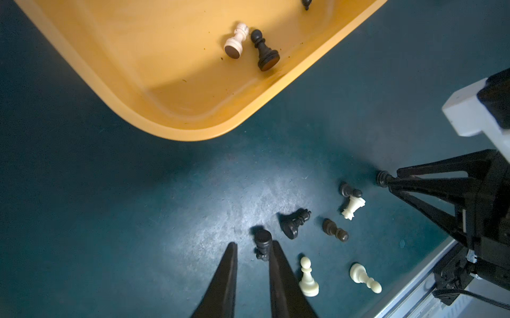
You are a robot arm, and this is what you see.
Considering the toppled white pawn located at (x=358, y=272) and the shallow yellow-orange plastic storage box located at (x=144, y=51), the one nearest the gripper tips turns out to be the shallow yellow-orange plastic storage box.
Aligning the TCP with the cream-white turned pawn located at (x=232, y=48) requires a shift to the left.
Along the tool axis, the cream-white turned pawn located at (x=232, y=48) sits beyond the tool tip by one hundred eleven millimetres.
